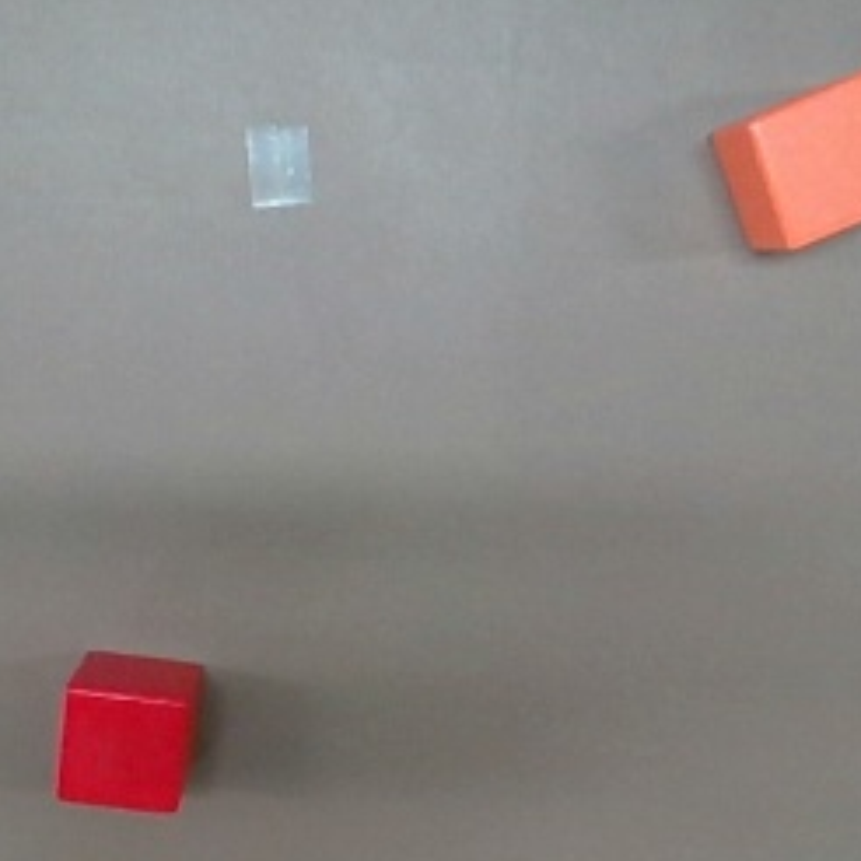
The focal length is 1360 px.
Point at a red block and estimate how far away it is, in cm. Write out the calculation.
Pixel: (131, 705)
Edge pixels: (118, 805), (138, 656)
Span in the image = √((138 - 118)² + (805 - 656)²) = 150 px
True span ≈ 6.1 cm
Depth = focal length × true span / span in the image = 1360 × 6.1 / 150 = 55.3 cm
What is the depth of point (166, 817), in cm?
58.7
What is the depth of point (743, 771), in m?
0.584
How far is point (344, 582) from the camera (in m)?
0.565
